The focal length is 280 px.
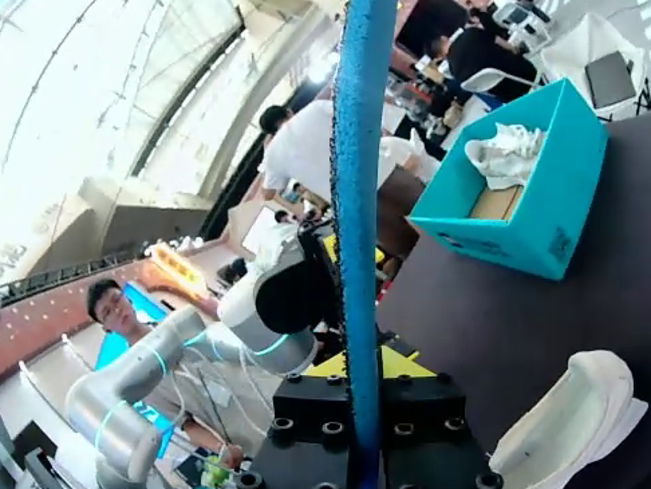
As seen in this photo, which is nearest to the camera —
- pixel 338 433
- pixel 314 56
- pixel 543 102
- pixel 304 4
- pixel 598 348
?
pixel 338 433

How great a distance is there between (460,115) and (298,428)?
450.3cm

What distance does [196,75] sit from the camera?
14.747 feet

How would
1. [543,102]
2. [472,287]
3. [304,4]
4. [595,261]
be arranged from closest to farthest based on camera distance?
[595,261], [543,102], [472,287], [304,4]

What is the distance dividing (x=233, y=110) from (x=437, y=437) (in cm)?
661.5

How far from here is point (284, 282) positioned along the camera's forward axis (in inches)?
10.91

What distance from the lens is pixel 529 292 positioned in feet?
1.13

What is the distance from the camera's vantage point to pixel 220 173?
6.17 meters

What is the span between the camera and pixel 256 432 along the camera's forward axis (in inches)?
33.58

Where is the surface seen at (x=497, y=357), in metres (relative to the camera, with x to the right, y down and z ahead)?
(0.250, 0.171, 0.339)

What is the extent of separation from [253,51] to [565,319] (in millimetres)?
6417

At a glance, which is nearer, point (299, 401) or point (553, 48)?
point (299, 401)

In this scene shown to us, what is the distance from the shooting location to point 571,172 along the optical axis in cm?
27.4

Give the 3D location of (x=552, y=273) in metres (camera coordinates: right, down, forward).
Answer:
(0.310, 0.042, 0.296)

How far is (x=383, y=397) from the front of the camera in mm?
71

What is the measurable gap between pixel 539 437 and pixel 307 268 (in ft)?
0.98

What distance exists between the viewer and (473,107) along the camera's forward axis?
3.31 meters

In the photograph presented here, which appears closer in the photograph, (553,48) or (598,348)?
(598,348)

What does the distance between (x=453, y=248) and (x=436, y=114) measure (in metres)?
4.40

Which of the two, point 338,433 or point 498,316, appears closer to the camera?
point 338,433

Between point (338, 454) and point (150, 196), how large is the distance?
6.18 metres

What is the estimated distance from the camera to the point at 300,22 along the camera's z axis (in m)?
4.47

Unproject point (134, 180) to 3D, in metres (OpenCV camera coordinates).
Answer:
(-3.970, -1.270, 4.714)
